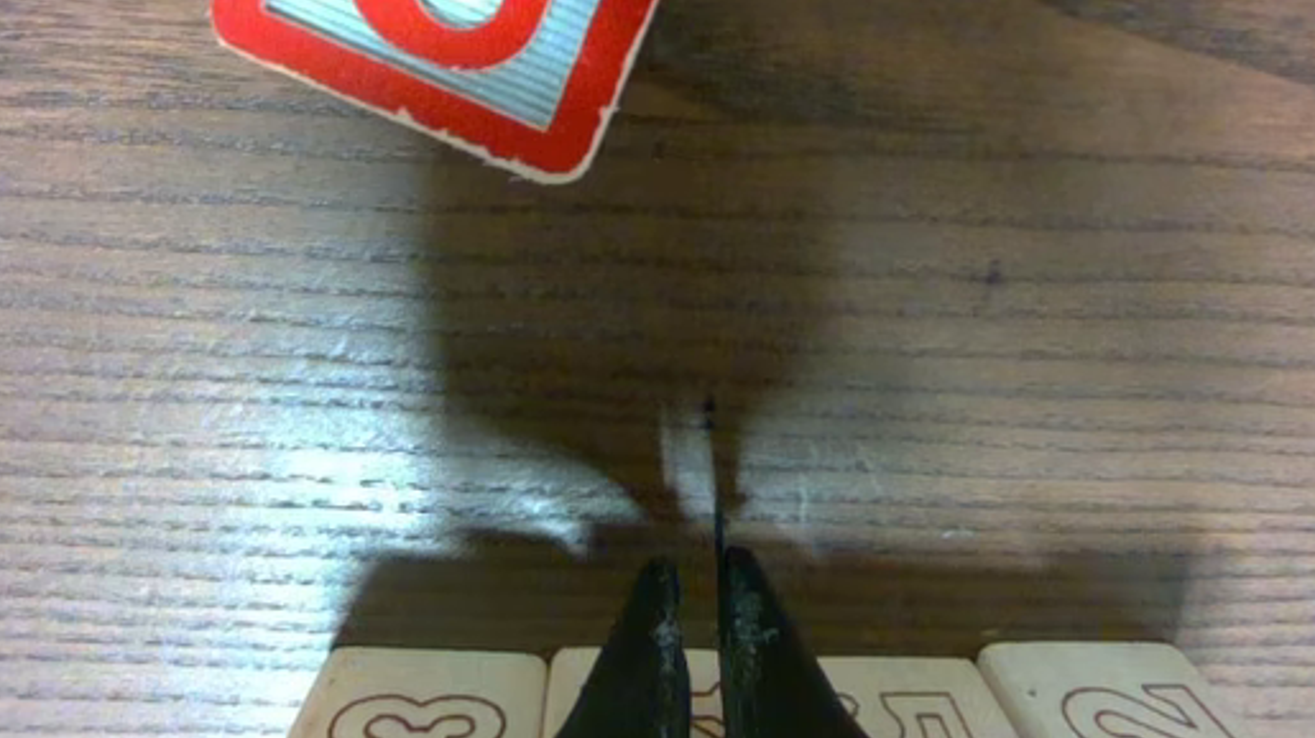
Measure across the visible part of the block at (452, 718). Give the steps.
True size ≈ 2.9 cm
Endpoints: (297, 718), (540, 718)
Size in pixels = 540 - 297 = 243 px
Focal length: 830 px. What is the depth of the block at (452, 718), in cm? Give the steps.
Depth = focal length · true size / size in pixels = 830 · 2.9 / 243 = 9.9 cm
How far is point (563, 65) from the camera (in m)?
0.063
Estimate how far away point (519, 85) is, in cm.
6.3
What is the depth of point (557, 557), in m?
0.109
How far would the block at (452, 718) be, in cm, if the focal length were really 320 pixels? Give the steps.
Depth = focal length · true size / size in pixels = 320 · 2.9 / 243 = 3.8 cm
